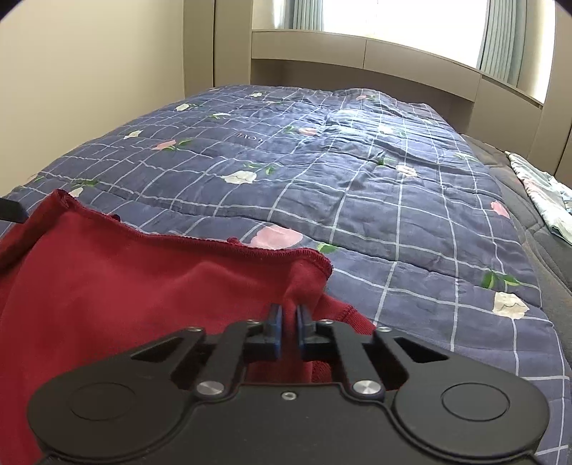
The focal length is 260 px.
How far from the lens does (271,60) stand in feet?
4.95

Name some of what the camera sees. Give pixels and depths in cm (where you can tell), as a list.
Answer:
- light patterned cloth (547, 200)
- beige headboard shelf (357, 57): 119.4 cm
- blue floral quilt (357, 186): 33.7 cm
- dark red garment (117, 283): 18.6 cm

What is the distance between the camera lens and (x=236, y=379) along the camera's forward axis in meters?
0.06

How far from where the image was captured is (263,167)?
0.38 meters

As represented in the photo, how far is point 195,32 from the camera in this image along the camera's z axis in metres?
1.30

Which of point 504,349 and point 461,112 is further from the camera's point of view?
point 461,112

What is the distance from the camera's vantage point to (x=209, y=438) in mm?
40

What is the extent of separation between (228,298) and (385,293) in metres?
0.12

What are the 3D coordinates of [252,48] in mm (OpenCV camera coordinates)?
(-237, -1235, 1328)

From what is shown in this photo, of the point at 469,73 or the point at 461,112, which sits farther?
the point at 461,112

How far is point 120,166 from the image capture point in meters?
0.38

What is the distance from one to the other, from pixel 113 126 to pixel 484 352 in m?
1.74

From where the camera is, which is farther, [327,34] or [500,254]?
[327,34]

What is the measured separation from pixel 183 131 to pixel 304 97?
500mm

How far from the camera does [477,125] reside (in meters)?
1.15

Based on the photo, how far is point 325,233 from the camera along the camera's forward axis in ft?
0.87

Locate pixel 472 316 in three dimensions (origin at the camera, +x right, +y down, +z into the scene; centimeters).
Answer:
(15.9, 6.2, 18.8)

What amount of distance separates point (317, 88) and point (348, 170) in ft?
4.93
